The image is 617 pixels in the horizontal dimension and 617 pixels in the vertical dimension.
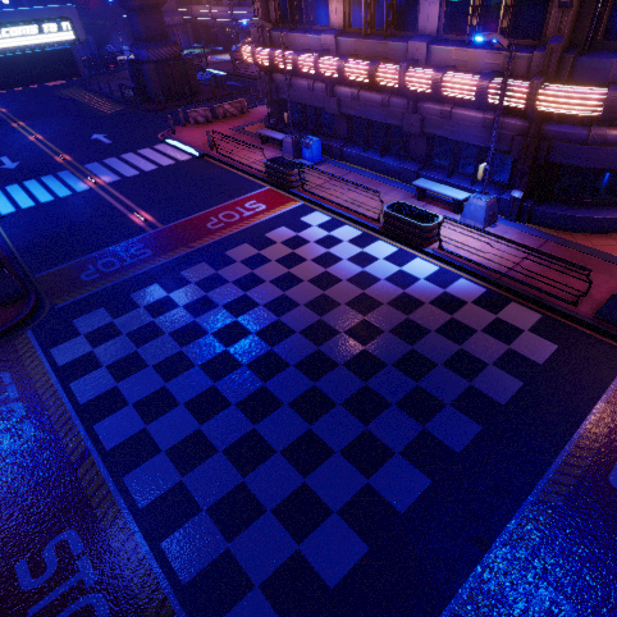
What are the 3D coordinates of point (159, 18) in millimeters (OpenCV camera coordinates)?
(-11192, -21950, 33029)

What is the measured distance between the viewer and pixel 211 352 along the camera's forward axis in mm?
11558

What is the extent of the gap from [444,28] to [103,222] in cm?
1578

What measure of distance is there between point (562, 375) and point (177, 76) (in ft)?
119

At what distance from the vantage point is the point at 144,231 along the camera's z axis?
58.1 feet

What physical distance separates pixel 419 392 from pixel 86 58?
5435 cm

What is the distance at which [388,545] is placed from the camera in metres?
7.14

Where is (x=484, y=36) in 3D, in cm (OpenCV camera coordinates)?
(478, -730, 1105)

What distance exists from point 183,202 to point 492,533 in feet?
58.6

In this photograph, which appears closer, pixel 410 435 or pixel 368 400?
pixel 410 435

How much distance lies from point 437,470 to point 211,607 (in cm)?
478

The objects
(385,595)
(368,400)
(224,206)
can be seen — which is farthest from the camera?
(224,206)

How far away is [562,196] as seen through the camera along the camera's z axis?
47.7 ft

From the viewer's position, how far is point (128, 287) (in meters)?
14.5

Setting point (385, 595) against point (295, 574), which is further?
point (295, 574)

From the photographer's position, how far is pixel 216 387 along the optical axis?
10.5 metres

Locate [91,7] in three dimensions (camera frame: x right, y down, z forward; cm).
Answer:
(-2634, -3678, 5390)

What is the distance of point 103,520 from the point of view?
813 centimetres

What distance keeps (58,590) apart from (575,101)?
1709cm

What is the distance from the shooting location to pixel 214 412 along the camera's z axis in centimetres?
991

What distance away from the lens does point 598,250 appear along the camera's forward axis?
528 inches

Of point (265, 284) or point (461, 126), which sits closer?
point (265, 284)

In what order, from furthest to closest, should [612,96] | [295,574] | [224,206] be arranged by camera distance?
1. [224,206]
2. [612,96]
3. [295,574]
